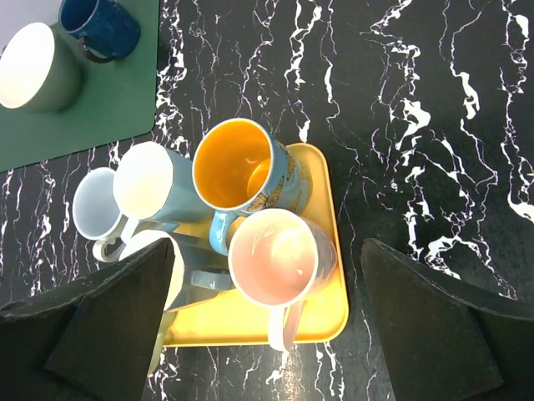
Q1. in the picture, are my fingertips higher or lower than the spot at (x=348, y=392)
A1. higher

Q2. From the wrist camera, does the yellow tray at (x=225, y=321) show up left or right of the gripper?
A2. left

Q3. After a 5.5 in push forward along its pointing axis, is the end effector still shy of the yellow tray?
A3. no

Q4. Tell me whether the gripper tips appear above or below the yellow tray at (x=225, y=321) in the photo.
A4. above

